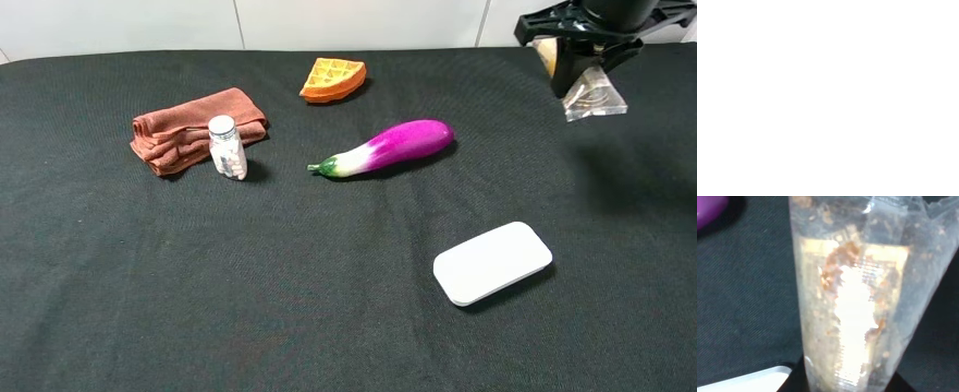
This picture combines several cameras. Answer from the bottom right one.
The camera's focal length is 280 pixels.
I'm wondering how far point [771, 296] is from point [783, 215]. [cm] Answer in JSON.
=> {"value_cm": 7.5}
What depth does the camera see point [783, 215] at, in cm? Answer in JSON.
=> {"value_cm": 24.1}
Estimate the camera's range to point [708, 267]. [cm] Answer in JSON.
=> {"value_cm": 25.5}
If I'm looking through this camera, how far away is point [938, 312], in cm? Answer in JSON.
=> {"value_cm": 26.8}
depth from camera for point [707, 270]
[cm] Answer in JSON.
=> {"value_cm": 25.5}
